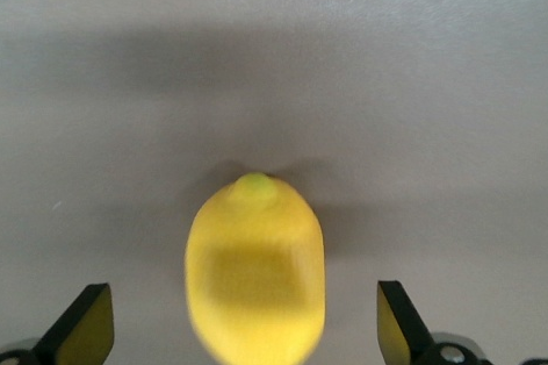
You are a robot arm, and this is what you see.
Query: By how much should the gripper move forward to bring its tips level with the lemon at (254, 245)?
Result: Close to 1.5 cm.
